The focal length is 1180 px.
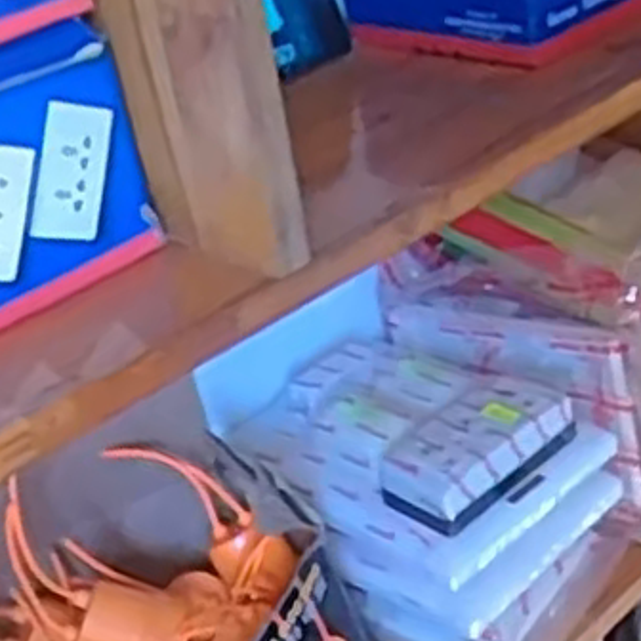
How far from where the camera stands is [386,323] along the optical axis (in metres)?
0.751

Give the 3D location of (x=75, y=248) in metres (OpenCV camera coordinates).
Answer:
(-0.089, -0.026, 0.443)

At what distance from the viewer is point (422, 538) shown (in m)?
0.590

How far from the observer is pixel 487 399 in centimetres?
63.7

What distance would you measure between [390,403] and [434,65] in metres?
0.185

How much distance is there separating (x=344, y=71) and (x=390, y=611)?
0.302m

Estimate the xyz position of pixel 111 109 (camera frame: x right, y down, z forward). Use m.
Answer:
(-0.075, -0.076, 0.437)

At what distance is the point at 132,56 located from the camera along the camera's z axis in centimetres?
43.8

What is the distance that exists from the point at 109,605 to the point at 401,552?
0.145m

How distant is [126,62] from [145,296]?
0.090m

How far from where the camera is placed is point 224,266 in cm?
45.4

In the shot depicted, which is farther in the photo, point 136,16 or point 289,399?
point 289,399

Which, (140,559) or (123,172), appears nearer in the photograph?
(123,172)

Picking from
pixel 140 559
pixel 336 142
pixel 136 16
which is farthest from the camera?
pixel 140 559

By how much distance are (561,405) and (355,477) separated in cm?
11.8

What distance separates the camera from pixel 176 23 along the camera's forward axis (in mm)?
411

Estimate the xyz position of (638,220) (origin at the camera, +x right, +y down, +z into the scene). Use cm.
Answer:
(19.4, -6.1, 70.9)

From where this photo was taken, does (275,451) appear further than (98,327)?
Yes

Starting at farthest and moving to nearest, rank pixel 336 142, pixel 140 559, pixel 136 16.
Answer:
pixel 140 559 > pixel 336 142 > pixel 136 16

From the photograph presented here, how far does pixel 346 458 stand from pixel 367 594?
0.266 ft

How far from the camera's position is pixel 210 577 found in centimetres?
62.7

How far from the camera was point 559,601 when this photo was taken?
2.144 feet

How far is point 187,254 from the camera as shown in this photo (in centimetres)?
47.1
